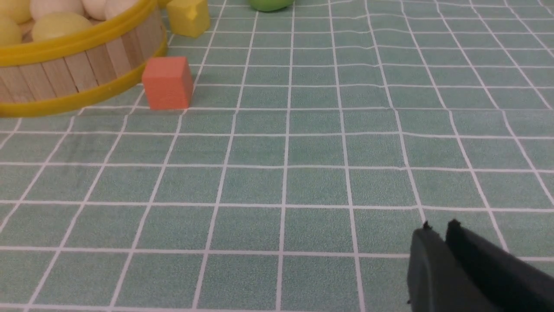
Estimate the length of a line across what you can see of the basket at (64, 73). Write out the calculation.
Physical size ≈ 6.8 cm
Edge pixels: (70, 35), (94, 103)
Size in pixels = sqrt((94 - 70)^2 + (103 - 35)^2) = 72 px
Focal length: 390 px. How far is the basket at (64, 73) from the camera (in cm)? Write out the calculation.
Distance = focal length * physical size / size in pixels = 390 * 6.8 / 72 = 36.8 cm
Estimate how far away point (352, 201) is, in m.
0.288
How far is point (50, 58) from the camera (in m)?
0.341
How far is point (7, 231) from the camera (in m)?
0.276
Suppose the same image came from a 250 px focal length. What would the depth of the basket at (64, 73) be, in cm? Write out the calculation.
Distance = focal length * physical size / size in pixels = 250 * 6.8 / 72 = 23.6 cm
